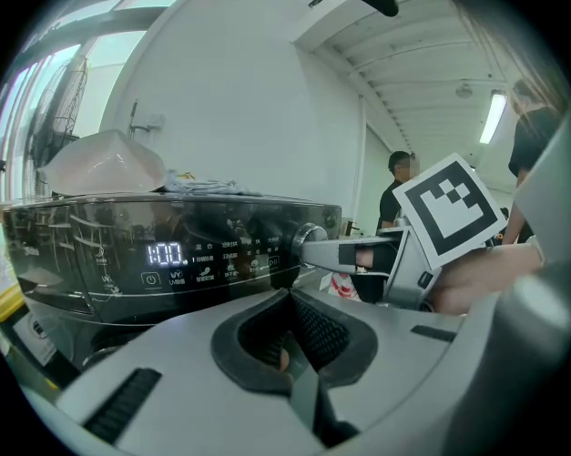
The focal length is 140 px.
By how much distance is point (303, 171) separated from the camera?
3.491 ft

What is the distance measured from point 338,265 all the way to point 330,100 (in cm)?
161.7

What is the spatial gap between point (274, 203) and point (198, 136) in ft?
2.64

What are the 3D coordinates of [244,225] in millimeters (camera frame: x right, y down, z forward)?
(-43, -3, 142)

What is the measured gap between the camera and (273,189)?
3.147 ft

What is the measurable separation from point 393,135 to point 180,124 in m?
3.39

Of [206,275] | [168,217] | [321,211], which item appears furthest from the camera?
[321,211]

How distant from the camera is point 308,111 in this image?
929 millimetres

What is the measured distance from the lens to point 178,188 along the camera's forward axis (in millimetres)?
185

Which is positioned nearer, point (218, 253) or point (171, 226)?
point (171, 226)

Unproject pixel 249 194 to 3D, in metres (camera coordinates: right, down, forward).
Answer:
(-0.075, -0.071, 0.281)

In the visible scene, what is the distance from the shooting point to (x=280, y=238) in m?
0.17

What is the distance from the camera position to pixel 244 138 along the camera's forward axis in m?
0.75

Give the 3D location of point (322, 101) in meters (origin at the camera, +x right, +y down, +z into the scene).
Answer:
(0.347, -1.178, 0.979)

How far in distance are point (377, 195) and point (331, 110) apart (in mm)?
1811

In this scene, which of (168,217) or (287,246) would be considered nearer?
(168,217)

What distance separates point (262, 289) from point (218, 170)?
782mm

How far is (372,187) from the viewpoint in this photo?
206.4 centimetres

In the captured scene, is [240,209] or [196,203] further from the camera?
[240,209]

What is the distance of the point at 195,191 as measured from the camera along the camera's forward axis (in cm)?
19.9

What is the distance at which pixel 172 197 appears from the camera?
0.323 feet

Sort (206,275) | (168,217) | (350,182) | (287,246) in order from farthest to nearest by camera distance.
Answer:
(350,182) > (287,246) > (206,275) > (168,217)

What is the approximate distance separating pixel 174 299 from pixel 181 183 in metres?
0.18
